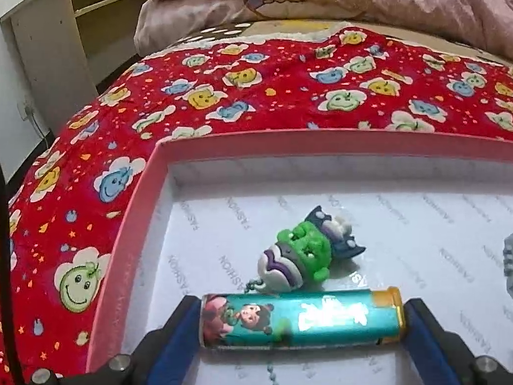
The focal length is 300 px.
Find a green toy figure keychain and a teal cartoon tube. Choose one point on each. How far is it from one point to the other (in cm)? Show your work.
Green toy figure keychain: at (300, 252), depth ≈ 11.6 cm
Teal cartoon tube: at (299, 320), depth ≈ 10.5 cm
Gap in the image plane ≈ 2.4 cm
Depth gap = 11.6 - 10.5 = 1.1 cm
Distance = sqrt(gap in the image plane^2 + depth gap^2) = sqrt(2.4^2 + 1.1^2) = 2.6 cm
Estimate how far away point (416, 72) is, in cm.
28.5
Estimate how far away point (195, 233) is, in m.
0.142
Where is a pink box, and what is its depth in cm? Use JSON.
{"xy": [126, 230], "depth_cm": 11.1}
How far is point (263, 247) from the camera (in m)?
0.137
